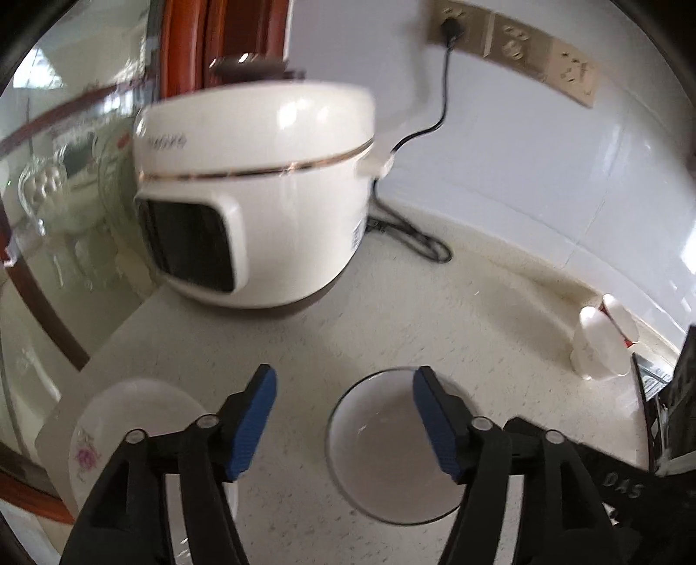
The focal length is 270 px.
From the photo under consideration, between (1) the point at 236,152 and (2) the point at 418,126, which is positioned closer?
(1) the point at 236,152

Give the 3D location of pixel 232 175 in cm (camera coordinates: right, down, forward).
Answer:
(-7.9, -8.4, 16.3)

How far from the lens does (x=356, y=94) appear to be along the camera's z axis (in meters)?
0.184

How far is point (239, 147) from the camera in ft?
0.496

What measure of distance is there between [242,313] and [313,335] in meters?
0.085

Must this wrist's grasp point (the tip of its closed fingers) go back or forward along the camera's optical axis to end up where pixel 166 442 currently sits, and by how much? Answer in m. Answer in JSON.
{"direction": "back", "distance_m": 0.069}

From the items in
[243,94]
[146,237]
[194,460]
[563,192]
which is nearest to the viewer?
[194,460]

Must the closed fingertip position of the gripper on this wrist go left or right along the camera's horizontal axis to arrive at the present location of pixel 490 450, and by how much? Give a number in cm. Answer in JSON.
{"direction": "right", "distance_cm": 4.2}

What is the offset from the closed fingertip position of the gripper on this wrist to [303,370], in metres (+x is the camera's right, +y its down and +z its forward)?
(-0.038, 0.036, 0.114)

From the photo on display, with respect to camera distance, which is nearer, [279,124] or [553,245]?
[279,124]

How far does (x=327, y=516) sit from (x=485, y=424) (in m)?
0.160

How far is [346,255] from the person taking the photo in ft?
0.918

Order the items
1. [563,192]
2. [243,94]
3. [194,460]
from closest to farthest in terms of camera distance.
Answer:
[194,460], [243,94], [563,192]

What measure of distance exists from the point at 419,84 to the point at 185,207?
34.9cm

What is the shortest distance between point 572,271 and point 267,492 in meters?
0.532

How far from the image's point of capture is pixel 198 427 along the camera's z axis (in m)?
0.067

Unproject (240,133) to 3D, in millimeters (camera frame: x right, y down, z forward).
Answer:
(-69, -108, 145)

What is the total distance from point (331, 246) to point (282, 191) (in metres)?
0.077

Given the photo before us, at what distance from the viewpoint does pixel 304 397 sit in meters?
0.225

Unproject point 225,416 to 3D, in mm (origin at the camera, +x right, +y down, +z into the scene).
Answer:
(-39, 40, 75)

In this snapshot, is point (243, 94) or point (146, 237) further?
point (146, 237)

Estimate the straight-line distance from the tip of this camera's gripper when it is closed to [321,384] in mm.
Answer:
116

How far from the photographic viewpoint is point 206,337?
0.842 ft

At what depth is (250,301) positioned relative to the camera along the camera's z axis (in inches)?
9.28

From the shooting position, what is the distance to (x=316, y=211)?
0.210m

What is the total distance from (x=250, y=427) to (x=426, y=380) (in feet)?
0.225

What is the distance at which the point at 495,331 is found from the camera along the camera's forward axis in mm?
297
